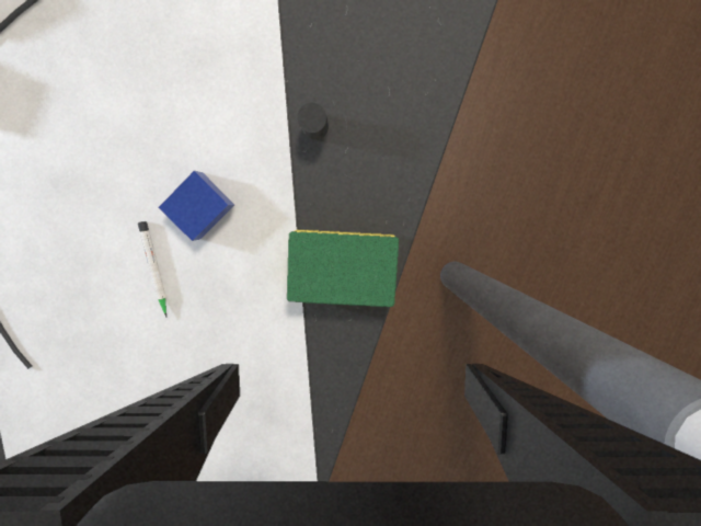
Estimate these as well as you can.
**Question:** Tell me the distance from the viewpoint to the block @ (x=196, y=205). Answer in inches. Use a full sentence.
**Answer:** Looking through the camera, the block @ (x=196, y=205) is about 13 in away.

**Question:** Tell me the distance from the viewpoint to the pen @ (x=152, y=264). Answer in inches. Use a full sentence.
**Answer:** Looking through the camera, the pen @ (x=152, y=264) is about 13 in away.

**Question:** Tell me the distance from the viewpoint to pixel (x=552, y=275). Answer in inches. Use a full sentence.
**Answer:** Looking through the camera, pixel (x=552, y=275) is about 49 in away.

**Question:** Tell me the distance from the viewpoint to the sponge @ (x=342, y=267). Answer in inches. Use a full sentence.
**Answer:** Looking through the camera, the sponge @ (x=342, y=267) is about 13 in away.

